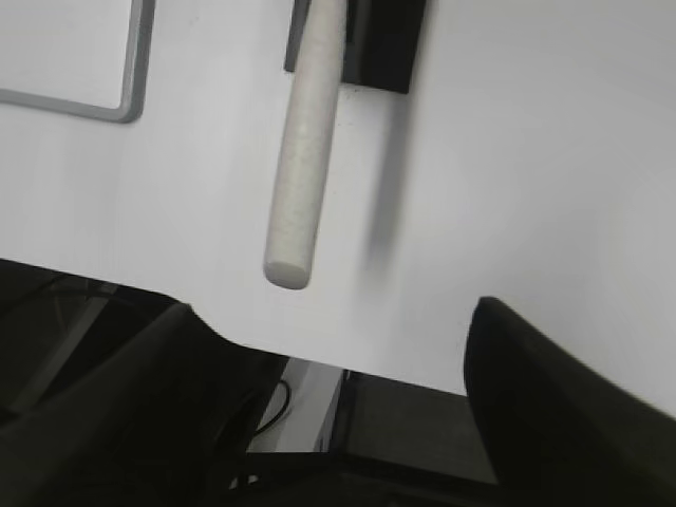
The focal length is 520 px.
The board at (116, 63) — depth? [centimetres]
33.2 centimetres
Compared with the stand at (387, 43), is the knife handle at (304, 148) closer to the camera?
Yes
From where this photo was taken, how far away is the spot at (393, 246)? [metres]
0.339 metres
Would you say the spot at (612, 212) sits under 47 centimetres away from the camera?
Yes
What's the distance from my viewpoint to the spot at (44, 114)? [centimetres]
34.4 centimetres
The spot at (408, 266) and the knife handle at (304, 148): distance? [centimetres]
17.4 centimetres
